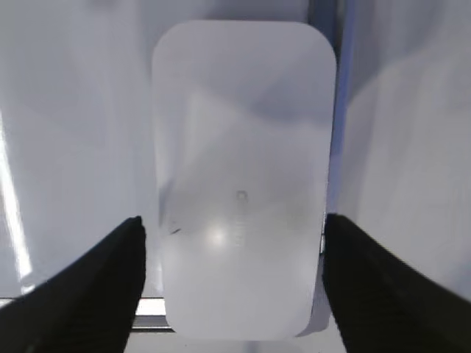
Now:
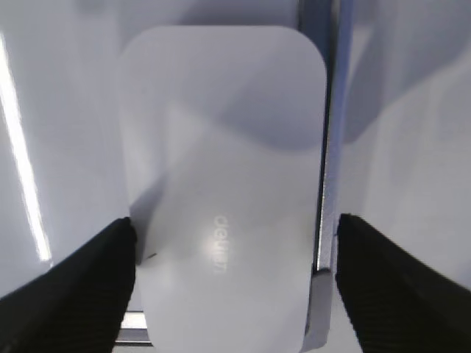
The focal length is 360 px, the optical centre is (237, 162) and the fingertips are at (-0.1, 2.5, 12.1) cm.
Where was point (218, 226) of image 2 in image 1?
[238, 200]
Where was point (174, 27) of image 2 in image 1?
[204, 21]
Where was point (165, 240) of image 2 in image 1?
[188, 215]
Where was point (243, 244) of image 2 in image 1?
[260, 218]
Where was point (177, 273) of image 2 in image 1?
[198, 248]
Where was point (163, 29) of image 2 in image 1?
[194, 23]
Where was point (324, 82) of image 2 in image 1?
[334, 69]
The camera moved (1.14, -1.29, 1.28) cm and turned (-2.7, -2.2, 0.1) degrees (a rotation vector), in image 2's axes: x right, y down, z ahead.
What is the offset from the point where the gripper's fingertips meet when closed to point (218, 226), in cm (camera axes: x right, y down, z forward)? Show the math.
Match in image 1: (238, 200)
Lens distortion: small
With the camera's turn undone = (238, 200) rotated by (2.7, 2.2, -0.1) degrees = (252, 183)
Parallax in y = 183 − 226 = -43 px
Pixels from centre = 183 − 162 = 21 px
Depth = (focal length × move down − pixels from centre × move ahead) ÷ parallax = (360 × (-1.29) − 21 × 1.28) ÷ (-43) = (-464.4 − 26.88) ÷ (-43) = -491.28 ÷ (-43) = 11.4 cm
Right of the camera = (x − centre x) × depth ÷ focal length = (218 − 237) × 11.4 ÷ 360 = -0.6 cm
Down from the camera = (y − centre y) × depth ÷ focal length = (226 − 162) × 11.4 ÷ 360 = 2.0 cm
Offset = (right, down, depth) − fingertips = (-0.6, 2.0, 11.4) − (-0.1, 2.5, 12.1) = (-0.5, -0.5, -0.7) cm
Between the fingers? yes
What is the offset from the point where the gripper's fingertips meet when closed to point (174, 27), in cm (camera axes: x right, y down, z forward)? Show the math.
Match in image 1: (204, 21)
Lens distortion: small
With the camera's turn undone = (204, 21) rotated by (2.7, 2.2, -0.1) degrees = (217, 2)
Parallax in x = 217 − 174 = 43 px
Pixels from centre = 217 − 237 = -20 px
Depth = (focal length × move right − pixels from centre × move ahead) ÷ parallax = (360 × 1.14 − (-20) × 1.28) ÷ 43 = (410.4 − (-25.6)) ÷ 43 = 436 ÷ 43 = 10.1 cm
Right of the camera = (x − centre x) × depth ÷ focal length = (174 − 237) × 10.1 ÷ 360 = -1.8 cm
Down from the camera = (y − centre y) × depth ÷ focal length = (27 − 162) × 10.1 ÷ 360 = -3.8 cm
Offset = (right, down, depth) − fingertips = (-1.8, -3.8, 10.1) − (-0.1, 2.5, 12.1) = (-1.7, -6.3, -2.0) cm
Between the fingers? no
